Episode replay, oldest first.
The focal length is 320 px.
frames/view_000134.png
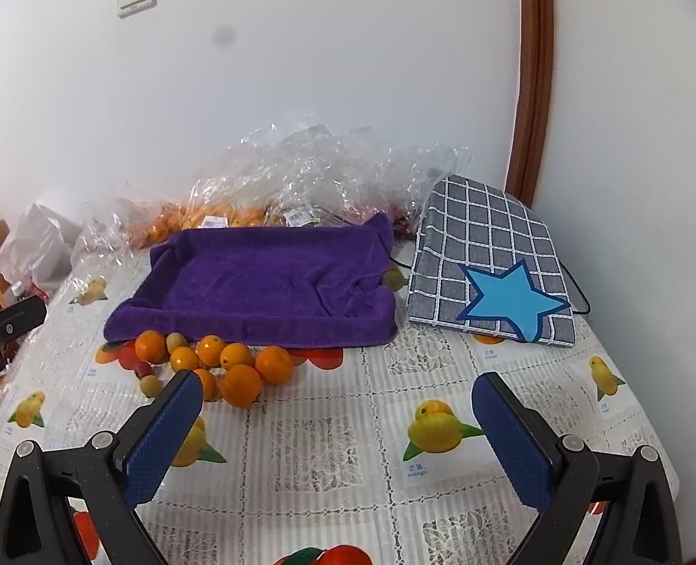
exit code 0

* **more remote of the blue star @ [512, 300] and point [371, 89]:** point [371, 89]
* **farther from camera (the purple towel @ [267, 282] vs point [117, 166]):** point [117, 166]
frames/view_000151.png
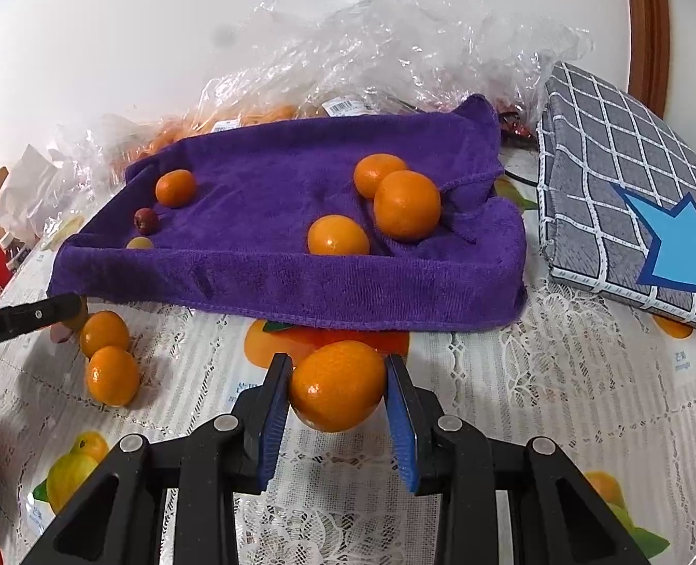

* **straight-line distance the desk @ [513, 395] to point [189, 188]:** 29.6 centimetres
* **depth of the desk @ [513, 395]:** 12.1 centimetres
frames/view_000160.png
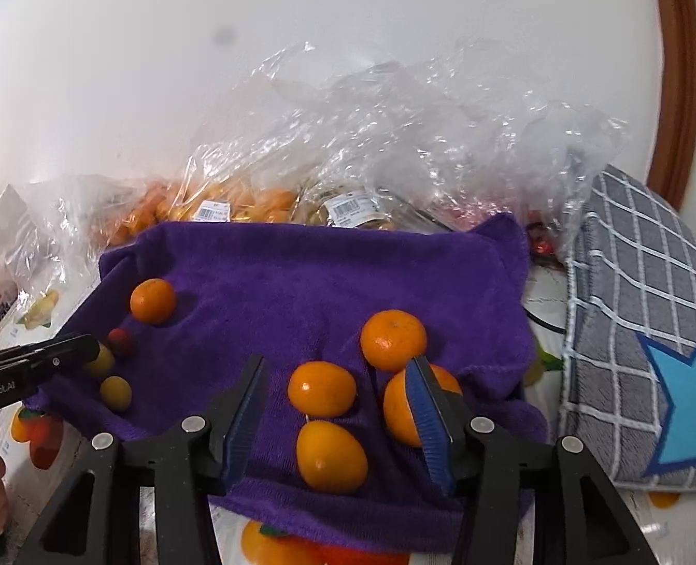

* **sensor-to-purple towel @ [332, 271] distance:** 26.9 centimetres
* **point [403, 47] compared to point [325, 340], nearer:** point [325, 340]
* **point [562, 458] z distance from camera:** 5.7 centimetres
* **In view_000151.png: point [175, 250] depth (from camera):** 16.2 centimetres
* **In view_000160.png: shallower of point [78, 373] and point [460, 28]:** point [78, 373]
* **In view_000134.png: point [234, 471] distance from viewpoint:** 23.4 centimetres
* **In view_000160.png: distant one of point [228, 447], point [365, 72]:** point [365, 72]
